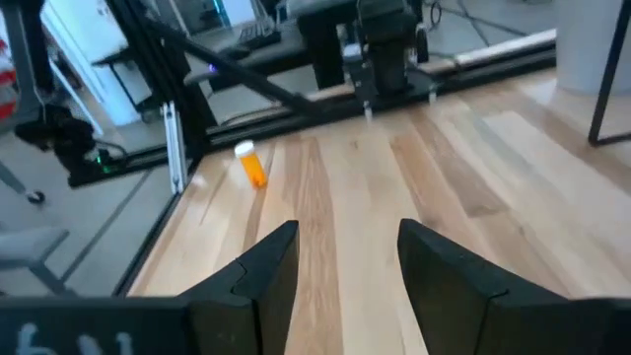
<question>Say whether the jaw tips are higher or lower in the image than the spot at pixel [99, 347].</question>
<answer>In the image, the jaw tips appear higher than the spot at pixel [99, 347].</answer>
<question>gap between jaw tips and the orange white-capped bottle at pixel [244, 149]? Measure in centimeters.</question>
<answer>My estimate: 33.5 cm.</answer>
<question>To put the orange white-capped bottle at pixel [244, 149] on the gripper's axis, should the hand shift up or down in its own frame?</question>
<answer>It's down in the gripper's frame.</answer>
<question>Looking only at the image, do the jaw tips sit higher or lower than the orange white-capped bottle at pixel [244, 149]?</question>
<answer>In the image, the jaw tips appear lower than the orange white-capped bottle at pixel [244, 149].</answer>
